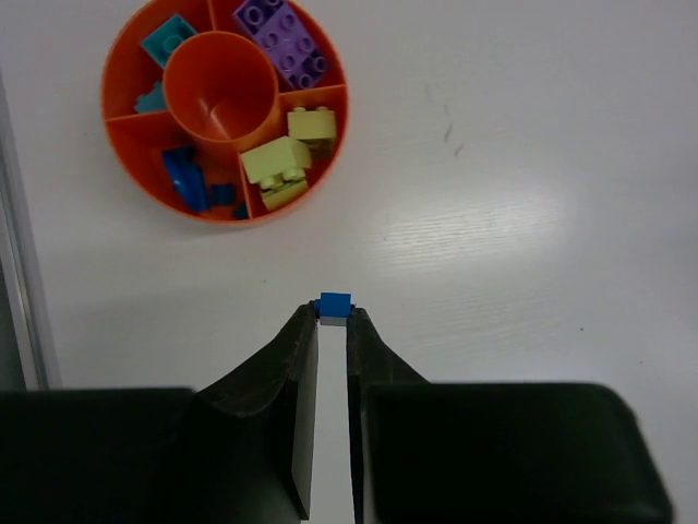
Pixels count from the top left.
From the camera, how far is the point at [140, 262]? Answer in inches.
Roughly 13.6 inches.

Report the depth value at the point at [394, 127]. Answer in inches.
Roughly 14.5 inches.

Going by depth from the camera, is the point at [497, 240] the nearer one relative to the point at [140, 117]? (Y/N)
N.

